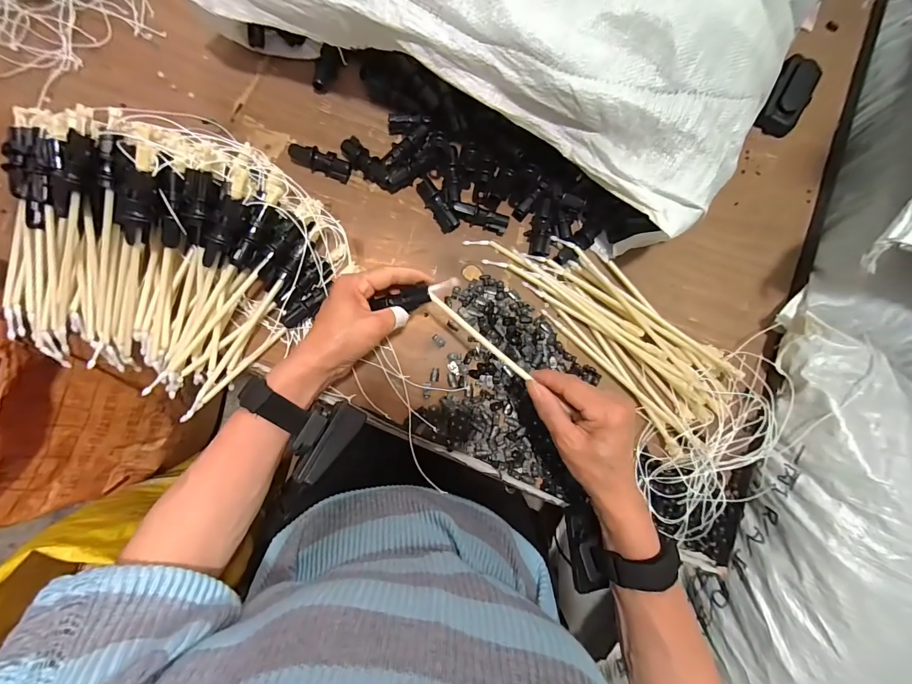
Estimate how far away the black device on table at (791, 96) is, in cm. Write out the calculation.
Opposite edges: (809, 58), (770, 136)
Physical size ~ 11.1 cm
Size in the image = sqrt((809 - 770)**2 + (136 - 58)**2) = 87 px
Focal length ~ 390 px
Distance = focal length * physical size / size in the image = 390 * 11.1 / 87 = 49.8 cm
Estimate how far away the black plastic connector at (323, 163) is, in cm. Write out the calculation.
Opposite edges: (287, 148), (351, 173)
Physical size ~ 7.6 cm
Size in the image = sqrt((351 - 287)**2 + (173 - 148)**2) = 69 px
Distance = focal length * physical size / size in the image = 390 * 7.6 / 69 = 43.0 cm
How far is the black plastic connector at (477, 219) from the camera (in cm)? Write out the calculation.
Opposite edges: (452, 207), (507, 227)
Physical size ~ 6.7 cm
Size in the image = sqrt((507 - 452)**2 + (227 - 207)**2) = 59 px
Distance = focal length * physical size / size in the image = 390 * 6.7 / 59 = 44.3 cm
